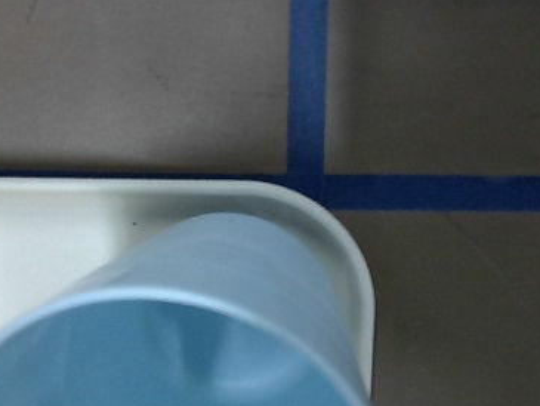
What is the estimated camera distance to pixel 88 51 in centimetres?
18.3

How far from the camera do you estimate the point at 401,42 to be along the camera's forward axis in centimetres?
17.9

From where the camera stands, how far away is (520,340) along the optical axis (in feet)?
0.638

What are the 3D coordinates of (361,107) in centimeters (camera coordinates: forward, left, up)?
(18.3, -2.4, 2.5)

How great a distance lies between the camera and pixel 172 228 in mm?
183

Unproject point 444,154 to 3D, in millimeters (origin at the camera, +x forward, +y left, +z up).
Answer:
(185, -47, 13)

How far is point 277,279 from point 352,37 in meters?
0.069

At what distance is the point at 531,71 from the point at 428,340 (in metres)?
0.079

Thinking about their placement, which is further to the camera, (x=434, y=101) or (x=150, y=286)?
(x=434, y=101)

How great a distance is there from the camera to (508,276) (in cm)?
19.1

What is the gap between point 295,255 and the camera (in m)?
0.181

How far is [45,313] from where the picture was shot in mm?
125

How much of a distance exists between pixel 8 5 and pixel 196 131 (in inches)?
2.26

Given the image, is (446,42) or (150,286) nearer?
(150,286)

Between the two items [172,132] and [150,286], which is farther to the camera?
[172,132]

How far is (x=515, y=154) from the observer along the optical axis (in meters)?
0.184

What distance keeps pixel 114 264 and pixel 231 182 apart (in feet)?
0.130

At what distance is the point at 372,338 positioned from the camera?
18.7 cm

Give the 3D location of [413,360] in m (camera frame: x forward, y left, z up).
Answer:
(0.197, -0.042, -0.046)

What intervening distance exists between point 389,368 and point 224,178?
0.240 ft

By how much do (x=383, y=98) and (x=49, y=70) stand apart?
89 mm
